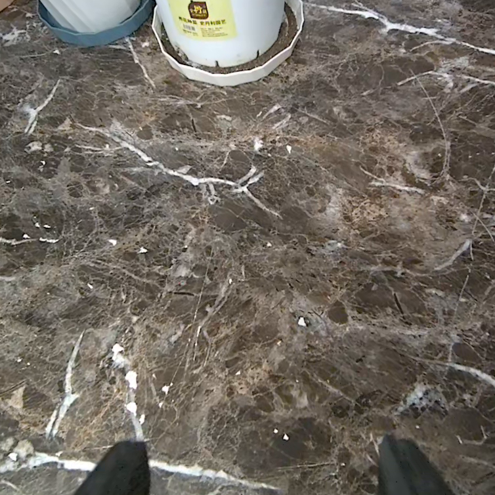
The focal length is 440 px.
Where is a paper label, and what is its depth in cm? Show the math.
Pixel: (203, 14)
Edge pixels: (171, 13), (233, 18)
Size in the image = √((233 - 171)² + (18 - 13)²) = 62 px
Physical size ≈ 6.0 cm
Depth = focal length × physical size / size in the image = 440 × 6.0 / 62 = 42.6 cm
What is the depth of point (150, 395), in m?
0.34
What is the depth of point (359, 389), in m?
0.33
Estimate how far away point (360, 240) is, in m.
0.38
